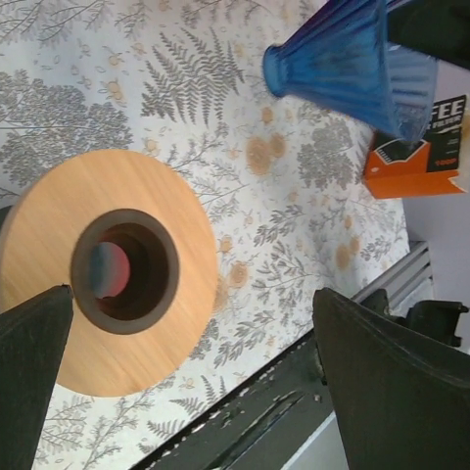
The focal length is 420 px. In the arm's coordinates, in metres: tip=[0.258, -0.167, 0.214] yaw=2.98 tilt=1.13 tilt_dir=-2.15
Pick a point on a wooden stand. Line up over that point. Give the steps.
Wooden stand: pixel (46, 215)
Spot straight below the gripper: (99, 289)
Error right in the picture ≈ -0.028 m
Error up in the picture ≈ 0.031 m
Picture right, in the arm's axes = (cos(yaw), sin(yaw)) = (cos(2.98), sin(2.98)) = (-0.987, 0.161)
Picture up, in the arm's axes = (-sin(yaw), cos(yaw)) = (-0.161, -0.987)
Move = error right * picture right + error up * picture up = -0.028 * (-0.987, 0.161) + 0.031 * (-0.161, -0.987) = (0.023, -0.035) m
Target = tip + move = (0.258, -0.167) + (0.023, -0.035) = (0.281, -0.202) m
Length of the move = sqrt(0.023^2 + (-0.035)^2) = 0.042 m
Lined up before moving (within 0.02 m)? 0.042 >= 0.02, so no
